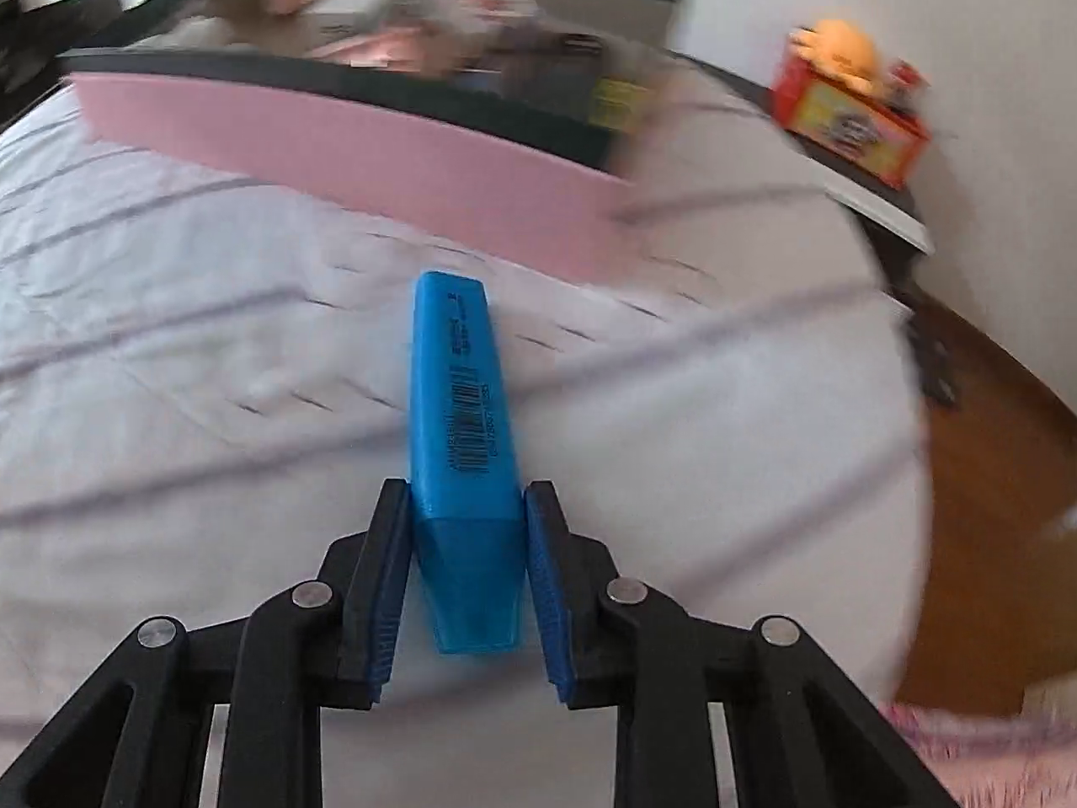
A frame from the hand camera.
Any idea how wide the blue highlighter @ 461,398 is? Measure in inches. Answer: Approximately 0.9 inches.
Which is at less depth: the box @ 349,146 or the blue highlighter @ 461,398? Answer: The blue highlighter.
